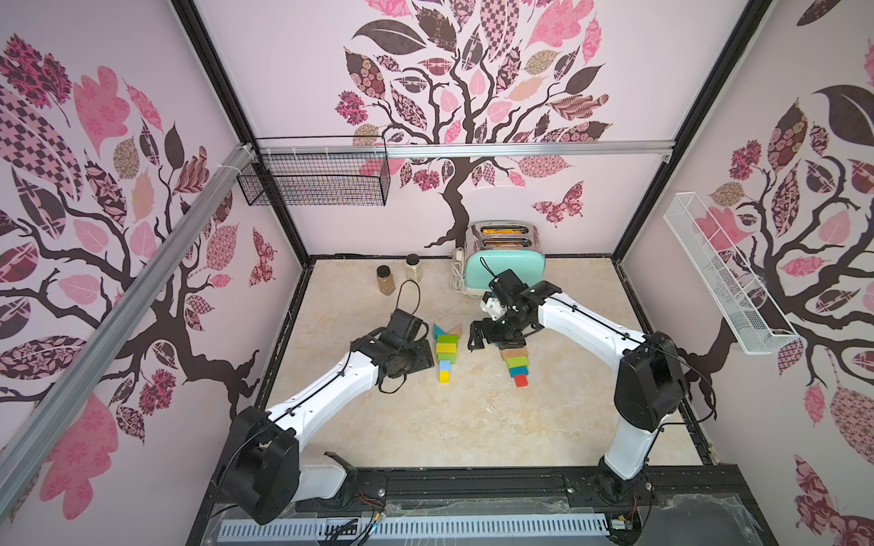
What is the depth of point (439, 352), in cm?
97.0
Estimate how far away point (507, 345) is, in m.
0.790
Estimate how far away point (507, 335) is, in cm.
76.1
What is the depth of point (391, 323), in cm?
67.0
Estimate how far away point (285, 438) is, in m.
0.417
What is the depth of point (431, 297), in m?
1.125
